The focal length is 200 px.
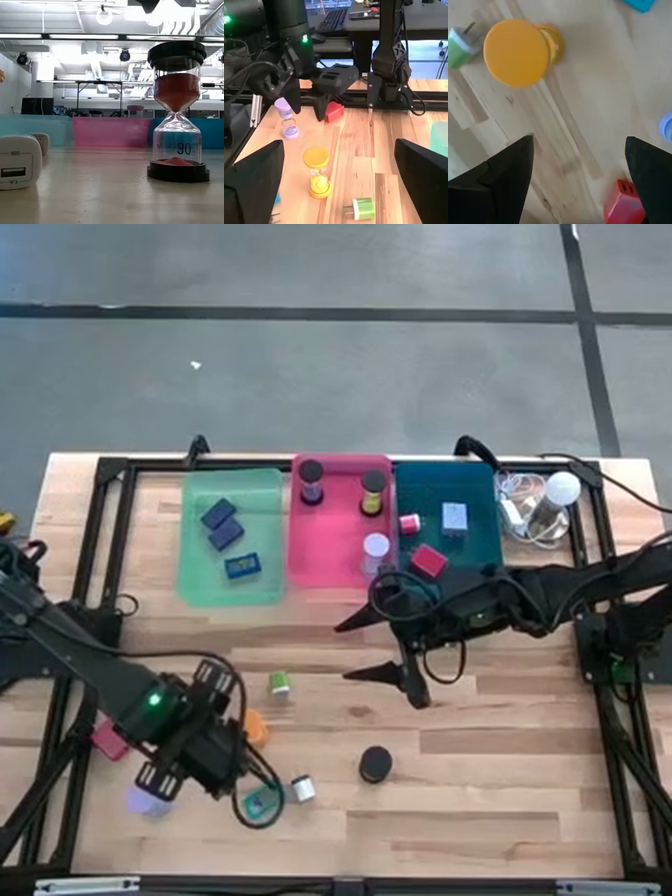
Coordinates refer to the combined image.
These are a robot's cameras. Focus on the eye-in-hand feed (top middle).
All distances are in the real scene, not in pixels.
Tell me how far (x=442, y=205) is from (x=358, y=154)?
1.281 ft

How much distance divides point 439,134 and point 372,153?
14.8 centimetres

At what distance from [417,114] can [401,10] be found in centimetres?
26.7

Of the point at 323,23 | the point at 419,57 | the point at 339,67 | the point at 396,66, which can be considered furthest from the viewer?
the point at 419,57

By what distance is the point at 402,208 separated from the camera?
357 mm

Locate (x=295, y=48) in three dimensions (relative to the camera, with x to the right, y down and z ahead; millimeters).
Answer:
(-53, -84, 261)

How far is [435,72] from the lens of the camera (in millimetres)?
2510

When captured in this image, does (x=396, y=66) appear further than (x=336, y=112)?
No

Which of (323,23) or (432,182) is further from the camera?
(323,23)

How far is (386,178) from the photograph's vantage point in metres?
0.406

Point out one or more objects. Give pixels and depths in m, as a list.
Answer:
- green charger [361,207]: 0.332 m

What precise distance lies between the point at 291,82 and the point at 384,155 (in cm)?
26.0

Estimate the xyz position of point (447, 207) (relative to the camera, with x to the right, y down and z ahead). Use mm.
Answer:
(38, 33, 71)

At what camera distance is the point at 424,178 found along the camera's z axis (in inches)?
3.27

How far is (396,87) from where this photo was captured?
0.551 m

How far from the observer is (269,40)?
269 millimetres

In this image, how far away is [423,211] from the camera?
3.35 inches

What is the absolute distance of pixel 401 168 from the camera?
101 mm
